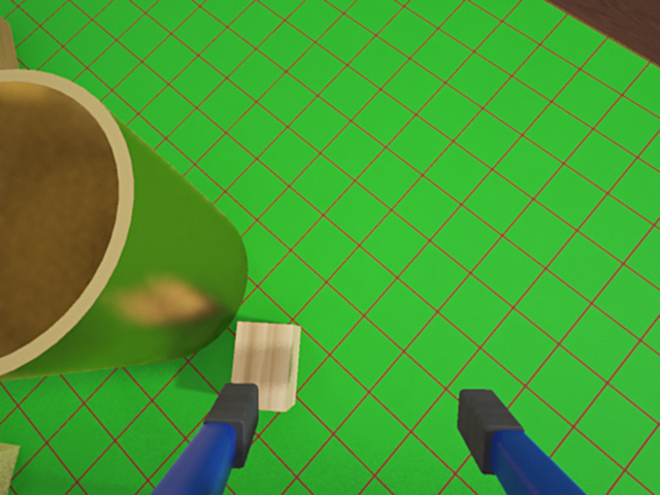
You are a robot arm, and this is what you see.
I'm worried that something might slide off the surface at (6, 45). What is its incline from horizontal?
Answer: Approximately 90 degrees.
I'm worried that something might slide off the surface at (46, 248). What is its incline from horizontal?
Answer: Approximately 89 degrees.
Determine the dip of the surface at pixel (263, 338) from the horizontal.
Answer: Approximately 0 degrees.
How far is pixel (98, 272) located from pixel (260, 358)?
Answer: Approximately 8.9 cm.
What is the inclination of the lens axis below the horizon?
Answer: Approximately 76 degrees.
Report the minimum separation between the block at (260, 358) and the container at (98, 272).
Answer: Approximately 0.9 cm.
